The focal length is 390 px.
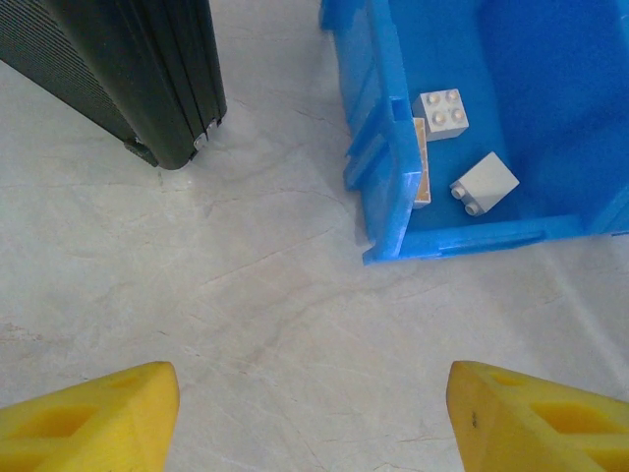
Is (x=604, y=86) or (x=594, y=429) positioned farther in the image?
(x=604, y=86)

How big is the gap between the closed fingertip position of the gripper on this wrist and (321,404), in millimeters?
186

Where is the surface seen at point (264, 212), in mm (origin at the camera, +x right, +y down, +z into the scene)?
(-32, -18, 280)

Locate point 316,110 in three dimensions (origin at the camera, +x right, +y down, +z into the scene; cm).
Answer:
(0.6, -9.8, 29.9)

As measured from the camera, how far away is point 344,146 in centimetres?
29.7

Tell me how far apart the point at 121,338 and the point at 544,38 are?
13.77 inches

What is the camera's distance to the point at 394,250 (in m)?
0.221

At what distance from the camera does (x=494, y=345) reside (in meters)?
0.284

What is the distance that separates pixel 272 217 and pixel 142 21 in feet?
0.518

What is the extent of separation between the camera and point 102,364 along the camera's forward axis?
0.815ft

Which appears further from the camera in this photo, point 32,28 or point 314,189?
point 314,189

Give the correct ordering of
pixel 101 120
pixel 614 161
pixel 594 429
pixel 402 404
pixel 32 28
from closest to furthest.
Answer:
pixel 594 429 < pixel 32 28 < pixel 614 161 < pixel 101 120 < pixel 402 404

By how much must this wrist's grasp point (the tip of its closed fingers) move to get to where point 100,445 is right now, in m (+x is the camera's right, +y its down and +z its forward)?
(-0.034, -0.002, -0.032)

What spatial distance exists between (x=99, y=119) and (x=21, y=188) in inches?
3.01

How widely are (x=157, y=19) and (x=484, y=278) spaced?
26.6 cm

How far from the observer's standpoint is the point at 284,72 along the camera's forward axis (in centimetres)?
30.2

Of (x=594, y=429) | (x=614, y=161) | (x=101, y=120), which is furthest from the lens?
(x=101, y=120)

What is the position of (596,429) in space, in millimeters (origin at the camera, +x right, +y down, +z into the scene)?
(49, 33, 65)

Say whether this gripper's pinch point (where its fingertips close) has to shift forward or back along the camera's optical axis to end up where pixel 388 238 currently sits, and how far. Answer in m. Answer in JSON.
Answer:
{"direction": "forward", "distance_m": 0.119}

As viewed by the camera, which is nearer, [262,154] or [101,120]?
[101,120]

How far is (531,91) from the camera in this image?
27.7cm

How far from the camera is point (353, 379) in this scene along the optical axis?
0.876ft

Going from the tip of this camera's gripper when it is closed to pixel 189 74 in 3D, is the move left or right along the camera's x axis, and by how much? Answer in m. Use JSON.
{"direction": "left", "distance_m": 0.060}

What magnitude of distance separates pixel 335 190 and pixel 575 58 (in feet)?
0.568

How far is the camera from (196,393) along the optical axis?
25.2cm

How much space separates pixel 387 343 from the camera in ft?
0.900

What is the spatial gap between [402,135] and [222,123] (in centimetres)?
15.7
